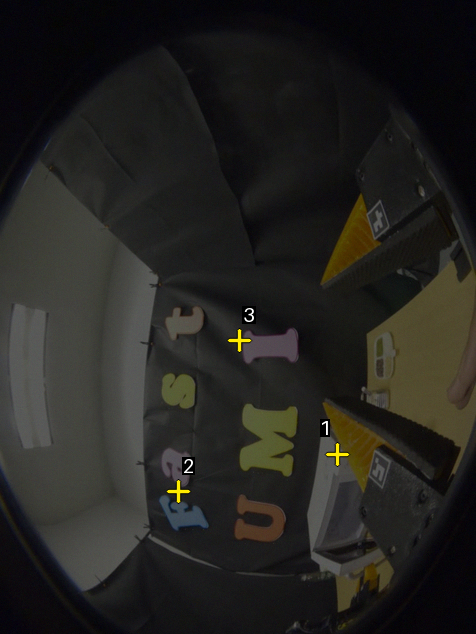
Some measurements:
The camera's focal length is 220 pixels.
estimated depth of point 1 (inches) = 16.8
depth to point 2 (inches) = 34.6
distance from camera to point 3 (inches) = 43.2
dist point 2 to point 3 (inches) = 39.2
